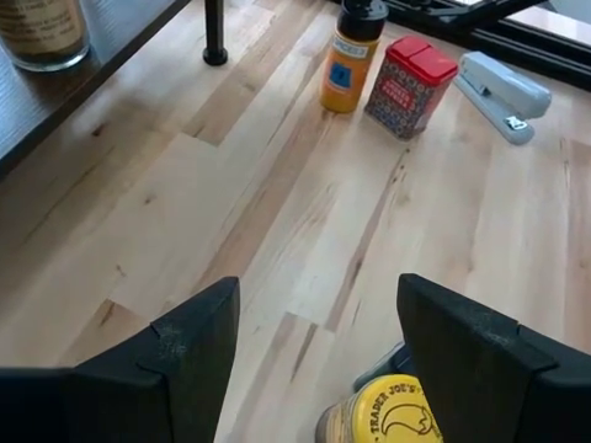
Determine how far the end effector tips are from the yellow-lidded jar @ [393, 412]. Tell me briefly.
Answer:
11.2 centimeters in a straight line.
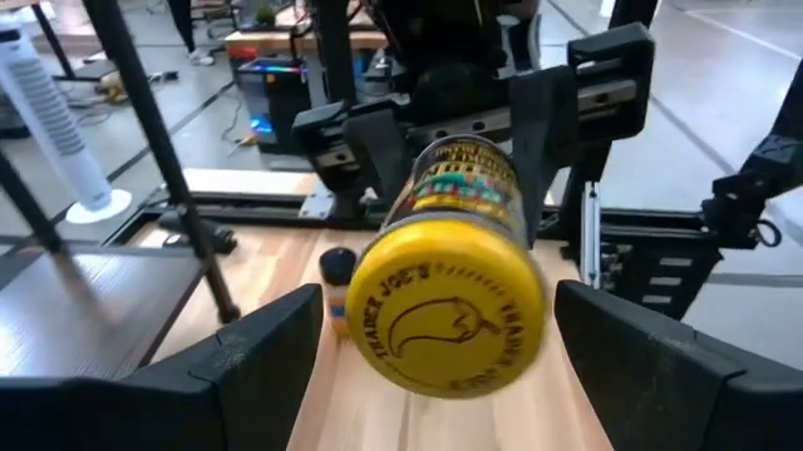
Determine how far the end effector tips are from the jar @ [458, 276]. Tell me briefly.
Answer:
3.1 centimeters in a straight line.
